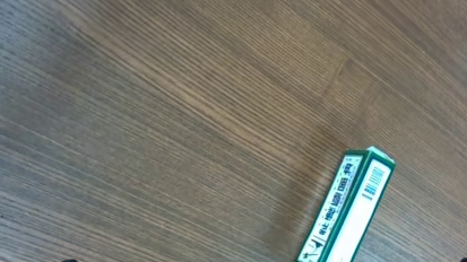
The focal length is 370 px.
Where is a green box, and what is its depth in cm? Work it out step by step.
Pixel: (329, 250)
Opposite edges: (320, 209), (367, 230)
Span in pixels = √((367 - 320)² + (230 - 209)²) = 51 px
True span ≈ 3.5 cm
Depth = focal length × true span / span in pixels = 370 × 3.5 / 51 = 25.4 cm
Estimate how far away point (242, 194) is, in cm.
24.8
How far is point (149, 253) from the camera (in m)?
0.226
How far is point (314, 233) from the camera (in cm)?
25.7
